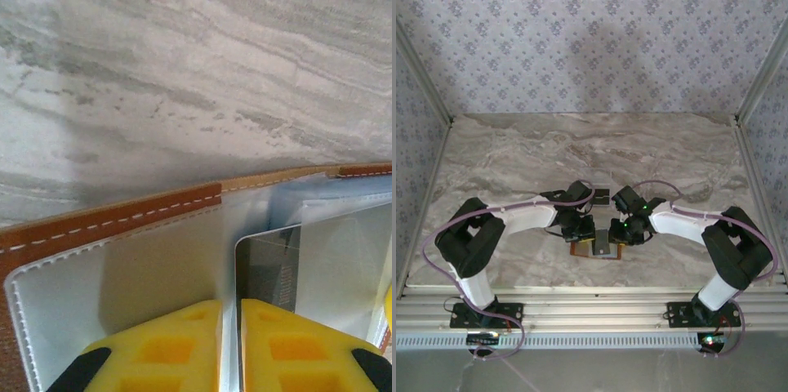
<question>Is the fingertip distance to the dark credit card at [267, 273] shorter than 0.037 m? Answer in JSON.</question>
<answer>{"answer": true}</answer>
